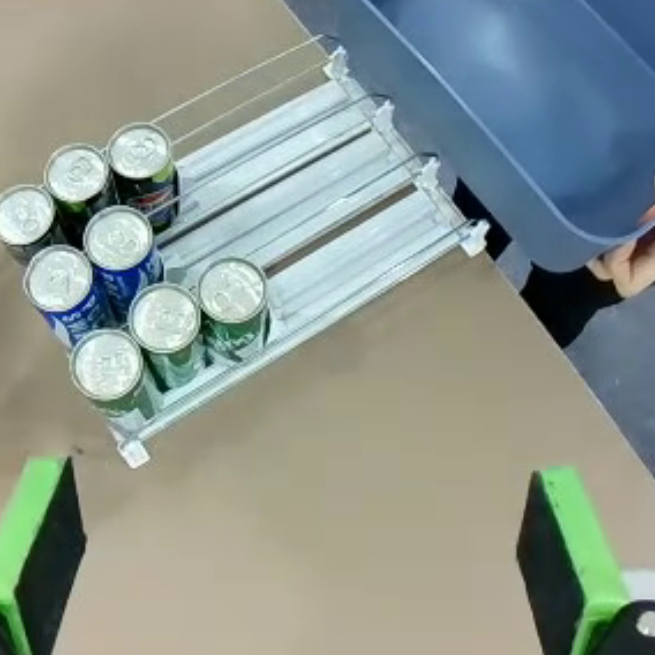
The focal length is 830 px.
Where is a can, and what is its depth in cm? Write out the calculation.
Pixel: (61, 282)
Opposite edges: (37, 309), (95, 276)
Apparent span = √((95 - 37)² + (309 - 276)²) = 67 px
Real span ≈ 5.0 cm
Depth = focal length · real span / apparent span = 830 · 5.0 / 67 = 61.9 cm
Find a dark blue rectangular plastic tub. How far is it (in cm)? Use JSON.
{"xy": [526, 35], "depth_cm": 61.1}
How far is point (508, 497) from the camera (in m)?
0.678
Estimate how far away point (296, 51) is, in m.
0.843
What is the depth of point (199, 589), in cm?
64.2
